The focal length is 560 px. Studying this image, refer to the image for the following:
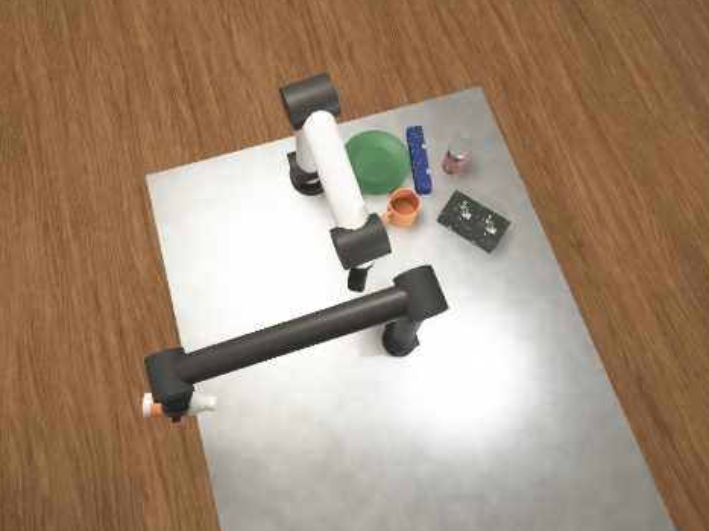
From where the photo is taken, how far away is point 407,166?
1.642 meters

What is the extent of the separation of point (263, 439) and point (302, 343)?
63.5cm

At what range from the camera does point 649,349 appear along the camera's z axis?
8.127 feet

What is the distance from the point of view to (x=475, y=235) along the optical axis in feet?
5.071

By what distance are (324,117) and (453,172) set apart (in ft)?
2.053

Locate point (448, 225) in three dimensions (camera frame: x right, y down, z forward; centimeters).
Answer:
(26.5, -11.5, 158.9)

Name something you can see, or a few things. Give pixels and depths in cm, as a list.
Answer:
- can [456, 155]: 154.0 cm
- mug [403, 207]: 162.1 cm
- box [419, 160]: 162.0 cm
- plate [378, 161]: 165.7 cm

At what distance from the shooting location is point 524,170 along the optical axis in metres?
2.685

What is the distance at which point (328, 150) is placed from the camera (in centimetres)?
111.4

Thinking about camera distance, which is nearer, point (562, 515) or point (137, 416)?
point (562, 515)

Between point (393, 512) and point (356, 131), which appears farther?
point (356, 131)

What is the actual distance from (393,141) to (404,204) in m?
0.197

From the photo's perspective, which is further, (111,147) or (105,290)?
(111,147)

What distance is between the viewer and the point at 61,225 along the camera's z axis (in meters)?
2.552

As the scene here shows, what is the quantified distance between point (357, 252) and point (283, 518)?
2.372 feet

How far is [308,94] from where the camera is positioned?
1092mm

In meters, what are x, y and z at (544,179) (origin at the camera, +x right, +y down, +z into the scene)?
(0.899, -0.409, 2.675)

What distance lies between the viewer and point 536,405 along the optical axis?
1491 mm
